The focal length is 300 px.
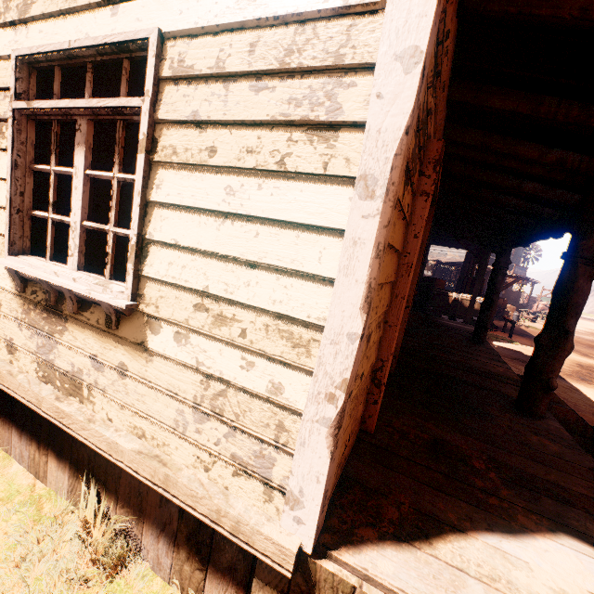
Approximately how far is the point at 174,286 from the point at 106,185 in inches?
320

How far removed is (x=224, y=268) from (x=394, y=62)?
3.68 feet

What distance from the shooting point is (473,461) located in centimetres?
234

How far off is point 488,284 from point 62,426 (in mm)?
8015

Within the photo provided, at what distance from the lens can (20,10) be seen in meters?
2.04

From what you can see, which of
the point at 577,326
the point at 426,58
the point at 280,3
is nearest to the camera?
the point at 426,58

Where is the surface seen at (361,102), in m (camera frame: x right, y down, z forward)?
(0.26, -0.78, 1.19)

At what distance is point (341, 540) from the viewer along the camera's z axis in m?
1.50

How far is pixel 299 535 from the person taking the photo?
1.43 metres

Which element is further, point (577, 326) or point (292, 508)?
point (577, 326)

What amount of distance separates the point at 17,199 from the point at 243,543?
2789 millimetres

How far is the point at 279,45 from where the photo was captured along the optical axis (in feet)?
4.32

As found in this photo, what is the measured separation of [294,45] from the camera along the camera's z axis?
1.29 metres

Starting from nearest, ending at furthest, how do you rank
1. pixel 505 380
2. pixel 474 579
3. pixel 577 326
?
pixel 474 579
pixel 505 380
pixel 577 326

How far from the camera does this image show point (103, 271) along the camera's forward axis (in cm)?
725

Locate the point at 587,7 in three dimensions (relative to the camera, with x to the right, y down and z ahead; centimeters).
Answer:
(153, -153, 157)

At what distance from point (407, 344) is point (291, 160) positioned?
505 centimetres

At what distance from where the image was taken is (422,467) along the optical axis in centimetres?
217

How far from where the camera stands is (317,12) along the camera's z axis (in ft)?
4.05

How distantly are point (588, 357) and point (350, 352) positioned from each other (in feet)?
60.0

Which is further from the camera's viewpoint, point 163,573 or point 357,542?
point 163,573

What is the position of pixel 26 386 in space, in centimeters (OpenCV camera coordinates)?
(-199, 66, 218)
